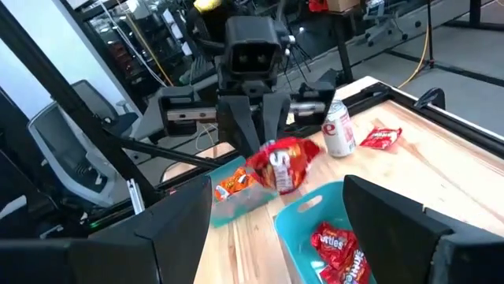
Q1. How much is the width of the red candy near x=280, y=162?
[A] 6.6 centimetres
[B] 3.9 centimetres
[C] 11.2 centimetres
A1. B

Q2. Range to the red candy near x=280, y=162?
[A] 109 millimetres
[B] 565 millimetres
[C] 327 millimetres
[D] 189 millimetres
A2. D

